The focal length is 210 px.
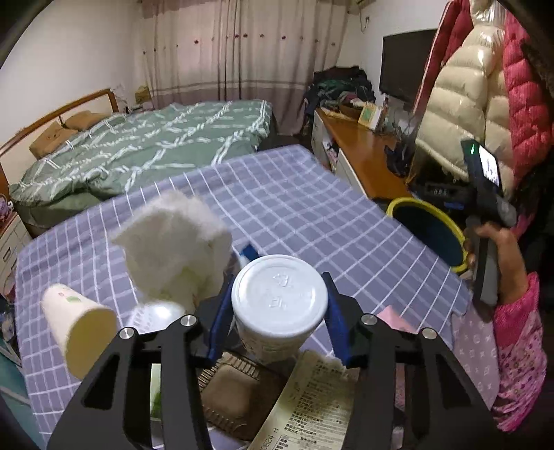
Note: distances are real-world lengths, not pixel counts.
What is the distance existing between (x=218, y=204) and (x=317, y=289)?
250 millimetres

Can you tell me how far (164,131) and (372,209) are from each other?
1.36 meters

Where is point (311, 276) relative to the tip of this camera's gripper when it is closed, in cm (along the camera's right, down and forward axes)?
(1.8, -1.1, -2.8)

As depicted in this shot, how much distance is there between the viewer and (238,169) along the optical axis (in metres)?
0.36

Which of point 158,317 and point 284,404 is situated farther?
point 158,317

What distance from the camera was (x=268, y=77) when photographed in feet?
7.53

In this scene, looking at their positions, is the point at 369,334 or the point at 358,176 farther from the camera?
the point at 358,176

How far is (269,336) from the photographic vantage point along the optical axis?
0.08 meters

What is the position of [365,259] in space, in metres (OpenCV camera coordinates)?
(0.113, 0.039, 0.246)

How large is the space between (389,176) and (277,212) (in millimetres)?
754

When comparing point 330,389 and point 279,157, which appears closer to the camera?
point 330,389

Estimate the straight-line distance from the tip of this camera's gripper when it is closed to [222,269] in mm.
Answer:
65

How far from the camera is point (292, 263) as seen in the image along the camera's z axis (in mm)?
108

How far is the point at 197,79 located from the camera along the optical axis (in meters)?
2.27

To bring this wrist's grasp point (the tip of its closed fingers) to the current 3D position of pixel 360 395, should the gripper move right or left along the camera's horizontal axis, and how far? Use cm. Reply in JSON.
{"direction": "right", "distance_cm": 2.3}

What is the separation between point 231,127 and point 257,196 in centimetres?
99.7

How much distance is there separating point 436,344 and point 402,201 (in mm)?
480

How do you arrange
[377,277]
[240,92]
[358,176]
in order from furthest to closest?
[240,92] → [358,176] → [377,277]

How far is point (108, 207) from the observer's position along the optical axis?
0.868ft

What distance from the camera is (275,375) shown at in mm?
129

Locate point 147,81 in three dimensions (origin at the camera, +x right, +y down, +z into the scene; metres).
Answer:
(-1.906, -2.188, 2.174)

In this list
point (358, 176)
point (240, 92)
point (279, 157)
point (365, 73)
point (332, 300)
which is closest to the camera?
point (332, 300)

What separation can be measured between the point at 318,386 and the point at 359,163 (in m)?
0.96

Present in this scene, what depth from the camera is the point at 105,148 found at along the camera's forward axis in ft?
3.38

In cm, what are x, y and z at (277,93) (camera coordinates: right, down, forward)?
(3.3, -180.2, 242.8)

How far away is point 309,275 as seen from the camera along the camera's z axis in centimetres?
10.3

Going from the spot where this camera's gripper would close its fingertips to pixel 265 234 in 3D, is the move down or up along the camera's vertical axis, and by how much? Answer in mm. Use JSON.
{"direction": "up", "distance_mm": 28}
